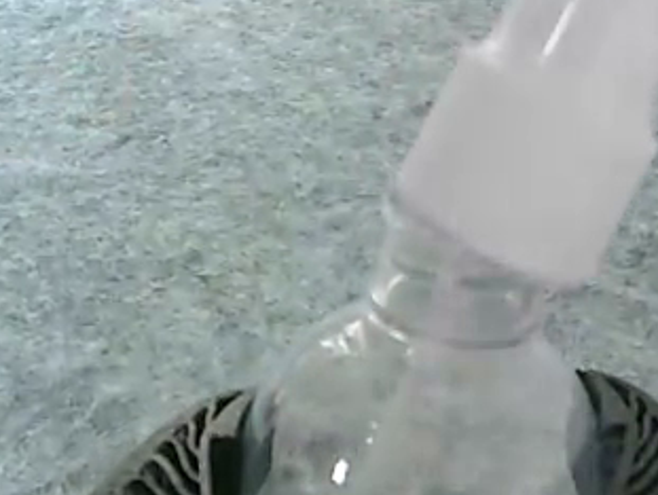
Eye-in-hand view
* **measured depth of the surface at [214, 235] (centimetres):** 29
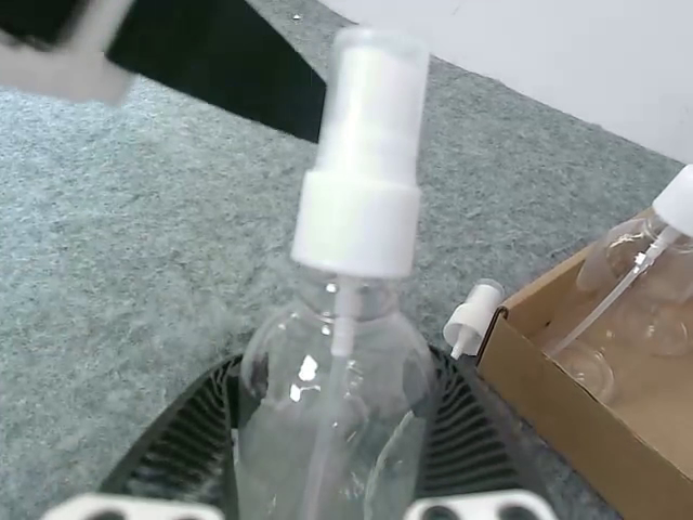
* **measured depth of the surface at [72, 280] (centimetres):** 29
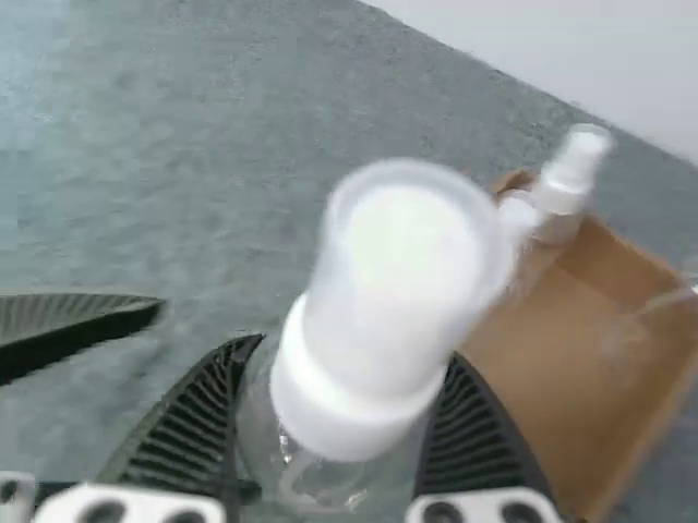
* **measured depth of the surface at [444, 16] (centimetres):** 55
